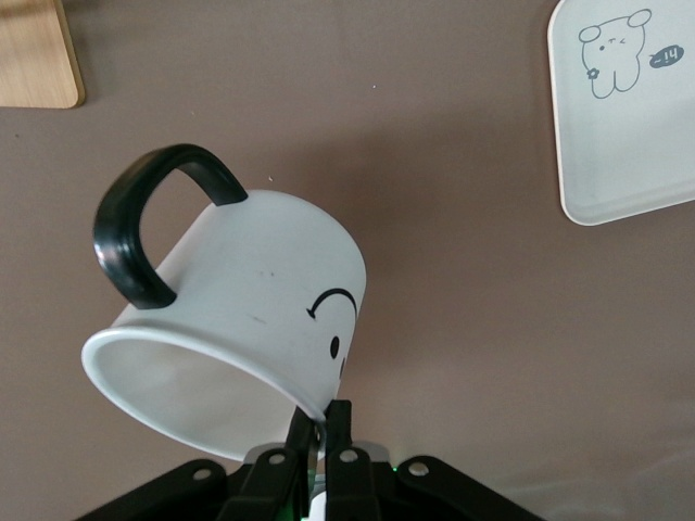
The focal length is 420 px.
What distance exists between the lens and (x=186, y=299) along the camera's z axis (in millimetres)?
134

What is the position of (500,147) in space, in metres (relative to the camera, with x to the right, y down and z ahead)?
(0.143, -0.113, 0.402)

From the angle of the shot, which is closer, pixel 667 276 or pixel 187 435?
pixel 187 435

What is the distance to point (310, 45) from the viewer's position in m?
0.364

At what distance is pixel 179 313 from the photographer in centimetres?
13.0

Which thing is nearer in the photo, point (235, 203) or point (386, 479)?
point (386, 479)

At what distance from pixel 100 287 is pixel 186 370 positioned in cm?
34.4

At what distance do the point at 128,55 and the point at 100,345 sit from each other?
33.2 centimetres

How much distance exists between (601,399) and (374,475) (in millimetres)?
551

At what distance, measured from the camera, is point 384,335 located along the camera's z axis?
1.639 feet

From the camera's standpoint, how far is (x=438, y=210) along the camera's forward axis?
0.431 metres

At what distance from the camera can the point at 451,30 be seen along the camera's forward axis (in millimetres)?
359

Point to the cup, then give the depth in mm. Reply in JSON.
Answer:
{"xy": [250, 315], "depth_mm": 136}

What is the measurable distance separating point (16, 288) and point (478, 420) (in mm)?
585

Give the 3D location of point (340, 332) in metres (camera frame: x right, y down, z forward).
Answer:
(-0.004, 0.027, 0.166)

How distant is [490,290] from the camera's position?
0.472 m

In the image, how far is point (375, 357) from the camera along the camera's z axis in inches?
20.26

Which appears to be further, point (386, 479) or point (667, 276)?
point (667, 276)
